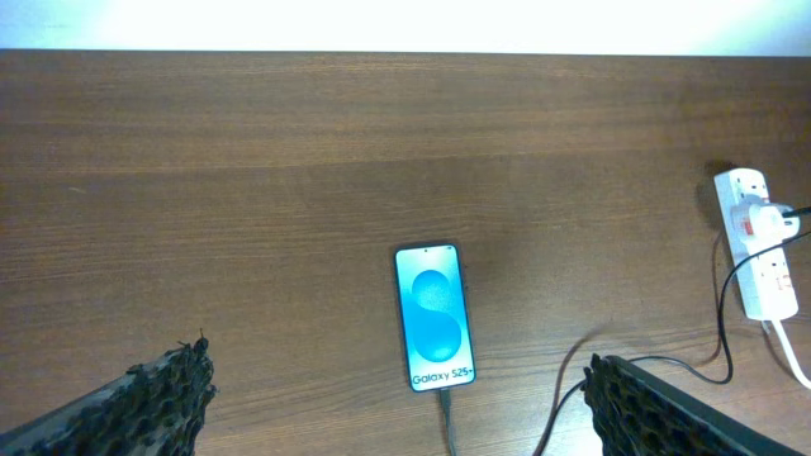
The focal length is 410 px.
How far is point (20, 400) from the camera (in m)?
0.385
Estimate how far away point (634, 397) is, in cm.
8.0
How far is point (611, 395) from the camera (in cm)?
8.8
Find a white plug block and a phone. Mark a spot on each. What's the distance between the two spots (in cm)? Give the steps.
White plug block: at (758, 228), depth ≈ 52.0 cm
Phone: at (426, 265), depth ≈ 47.6 cm
Offset in the image plane ≈ 42.9 cm
Depth offset = 52.0 - 47.6 = 4.4 cm
Distance = √(offset in the image plane² + depth offset²) = √(42.9² + 4.4²) = 43.1 cm
